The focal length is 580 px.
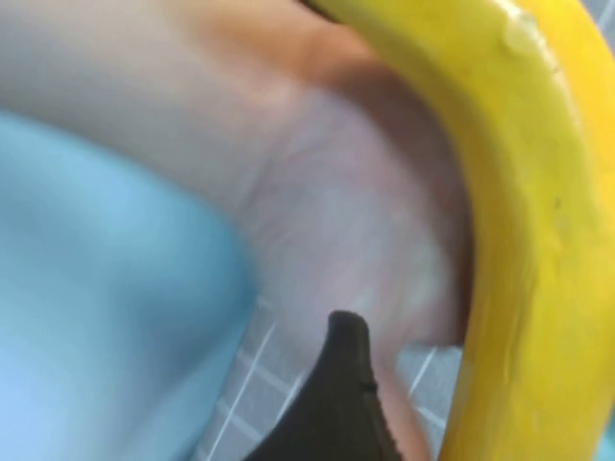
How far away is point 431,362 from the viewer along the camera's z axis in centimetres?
42.2

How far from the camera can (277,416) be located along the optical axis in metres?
0.475

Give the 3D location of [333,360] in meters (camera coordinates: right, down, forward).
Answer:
(0.005, 0.019, 0.096)

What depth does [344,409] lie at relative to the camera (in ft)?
0.271

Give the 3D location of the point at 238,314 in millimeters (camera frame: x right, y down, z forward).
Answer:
(-57, 63, 512)

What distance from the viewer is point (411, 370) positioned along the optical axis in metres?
0.429

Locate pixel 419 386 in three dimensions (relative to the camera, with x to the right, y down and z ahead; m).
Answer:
(0.084, 0.104, 0.426)

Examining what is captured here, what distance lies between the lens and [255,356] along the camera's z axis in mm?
493

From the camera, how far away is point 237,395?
500mm

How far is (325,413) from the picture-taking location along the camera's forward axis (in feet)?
0.269

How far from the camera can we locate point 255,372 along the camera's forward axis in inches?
19.34

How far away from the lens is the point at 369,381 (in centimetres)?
9.0
